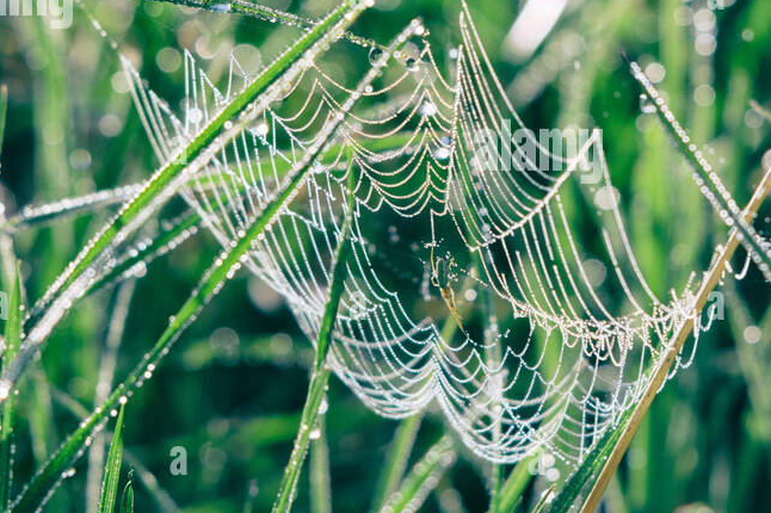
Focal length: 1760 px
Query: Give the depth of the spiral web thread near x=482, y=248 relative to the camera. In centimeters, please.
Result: Approximately 31.5 centimeters.
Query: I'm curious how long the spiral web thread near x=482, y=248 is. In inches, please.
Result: My estimate is 4.3 inches.
